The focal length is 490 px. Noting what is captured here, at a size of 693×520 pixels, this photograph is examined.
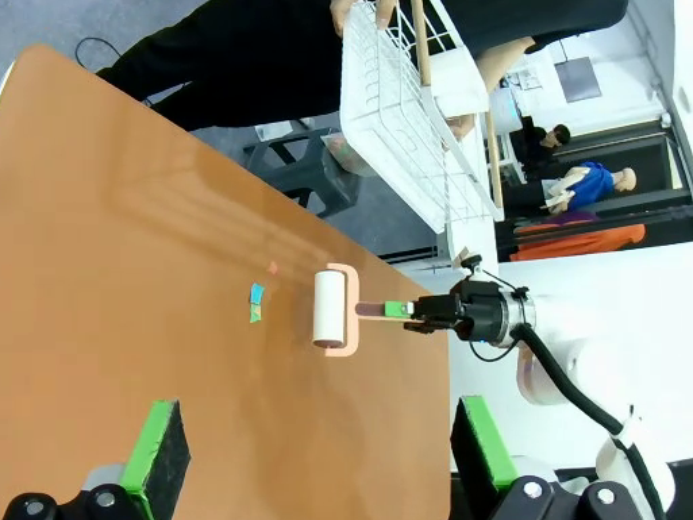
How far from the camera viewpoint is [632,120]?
10.803 ft

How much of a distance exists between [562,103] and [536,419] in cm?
284.1

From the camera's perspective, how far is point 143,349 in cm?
45.3

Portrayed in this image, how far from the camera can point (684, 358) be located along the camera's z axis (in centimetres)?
150.9

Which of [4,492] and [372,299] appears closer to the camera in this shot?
[4,492]

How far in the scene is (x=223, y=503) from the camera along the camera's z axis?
49.9cm

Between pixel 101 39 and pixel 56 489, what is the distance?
5.063 feet

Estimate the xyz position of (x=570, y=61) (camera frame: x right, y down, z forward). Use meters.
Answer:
(1.871, -1.641, 3.544)

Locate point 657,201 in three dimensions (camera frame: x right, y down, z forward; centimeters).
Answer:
(219.9, -42.1, 296.7)

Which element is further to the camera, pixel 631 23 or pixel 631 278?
pixel 631 23

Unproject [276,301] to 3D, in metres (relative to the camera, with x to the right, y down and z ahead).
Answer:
(-0.095, 0.057, 0.657)

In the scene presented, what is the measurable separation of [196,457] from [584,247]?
8.048 ft

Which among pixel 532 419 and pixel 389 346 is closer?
pixel 389 346

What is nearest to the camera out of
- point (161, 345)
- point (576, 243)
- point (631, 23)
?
point (161, 345)

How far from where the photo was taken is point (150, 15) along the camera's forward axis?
1.62m

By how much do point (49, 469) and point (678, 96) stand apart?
410.9cm

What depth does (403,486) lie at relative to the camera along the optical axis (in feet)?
2.96

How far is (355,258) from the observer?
885 mm

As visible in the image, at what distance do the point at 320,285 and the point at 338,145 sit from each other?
119.8 cm

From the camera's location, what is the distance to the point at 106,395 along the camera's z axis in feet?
1.32

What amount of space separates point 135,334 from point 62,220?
0.13 m

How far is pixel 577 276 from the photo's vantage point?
185.7 cm

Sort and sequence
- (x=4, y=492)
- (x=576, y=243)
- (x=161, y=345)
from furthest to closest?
(x=576, y=243)
(x=161, y=345)
(x=4, y=492)
